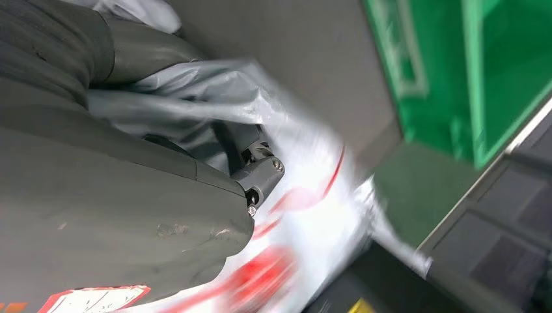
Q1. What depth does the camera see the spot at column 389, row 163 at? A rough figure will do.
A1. 415 mm

